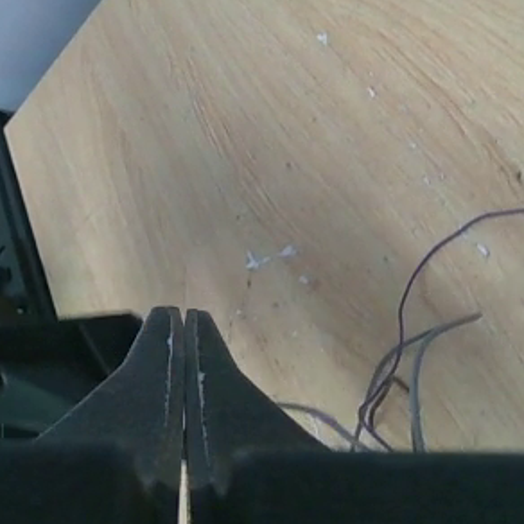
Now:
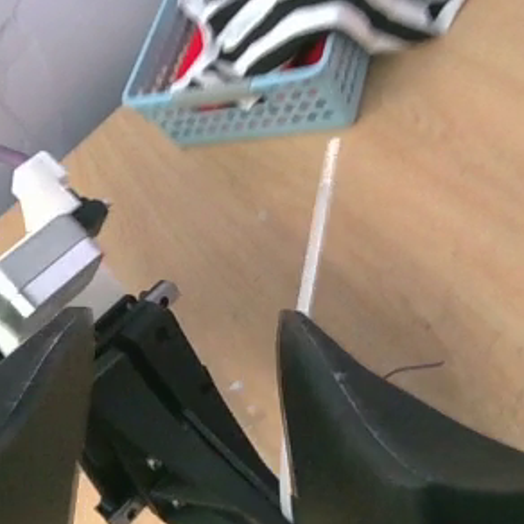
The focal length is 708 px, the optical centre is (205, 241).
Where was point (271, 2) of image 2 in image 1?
out of view
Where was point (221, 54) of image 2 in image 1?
out of view
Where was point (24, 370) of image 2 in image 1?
on the gripper
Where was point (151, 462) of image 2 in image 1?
hidden
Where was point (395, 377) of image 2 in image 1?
[474, 242]
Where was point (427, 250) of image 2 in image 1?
out of view
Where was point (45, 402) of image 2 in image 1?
on the gripper
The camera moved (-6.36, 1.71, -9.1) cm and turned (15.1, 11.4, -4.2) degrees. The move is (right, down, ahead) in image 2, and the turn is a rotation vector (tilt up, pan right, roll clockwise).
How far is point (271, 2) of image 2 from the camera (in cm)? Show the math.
Match in image 1: out of view, so can't triangulate
Depth by eye ≈ 59.1 cm
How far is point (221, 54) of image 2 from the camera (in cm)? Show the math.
Match in image 1: out of view, so can't triangulate
Depth by eye ≈ 66.3 cm
